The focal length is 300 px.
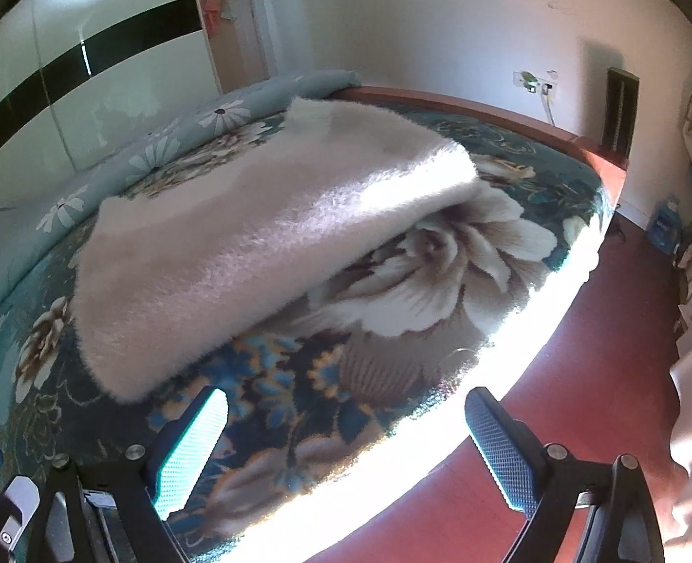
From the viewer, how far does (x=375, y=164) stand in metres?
0.208

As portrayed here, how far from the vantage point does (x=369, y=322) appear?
0.184 meters

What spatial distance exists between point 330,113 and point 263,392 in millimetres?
279

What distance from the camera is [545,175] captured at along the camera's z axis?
29.4 cm

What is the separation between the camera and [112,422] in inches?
5.58

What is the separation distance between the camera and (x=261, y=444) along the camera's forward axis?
137 mm

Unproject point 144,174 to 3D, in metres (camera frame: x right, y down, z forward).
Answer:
(-0.453, -0.251, 0.531)

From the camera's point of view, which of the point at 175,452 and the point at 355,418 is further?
the point at 355,418

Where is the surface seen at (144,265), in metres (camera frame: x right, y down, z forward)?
(-0.130, -0.013, 0.161)

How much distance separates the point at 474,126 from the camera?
0.414m

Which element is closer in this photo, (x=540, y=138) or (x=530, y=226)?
(x=530, y=226)

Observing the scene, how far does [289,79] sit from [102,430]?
0.855 m

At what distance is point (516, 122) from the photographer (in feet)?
1.411

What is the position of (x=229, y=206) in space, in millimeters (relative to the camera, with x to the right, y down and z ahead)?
(-85, -55, 201)

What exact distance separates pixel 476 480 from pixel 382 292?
50.1 centimetres

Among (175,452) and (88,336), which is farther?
(88,336)

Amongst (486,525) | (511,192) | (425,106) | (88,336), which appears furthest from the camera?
(425,106)

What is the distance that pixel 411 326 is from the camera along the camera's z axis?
0.179 meters

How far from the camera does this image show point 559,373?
589 mm

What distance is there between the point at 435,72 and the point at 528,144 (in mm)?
1532

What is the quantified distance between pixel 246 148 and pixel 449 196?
1.373 feet

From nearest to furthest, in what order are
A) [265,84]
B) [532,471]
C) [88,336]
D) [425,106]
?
1. [532,471]
2. [88,336]
3. [425,106]
4. [265,84]

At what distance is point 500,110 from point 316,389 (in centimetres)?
64.0
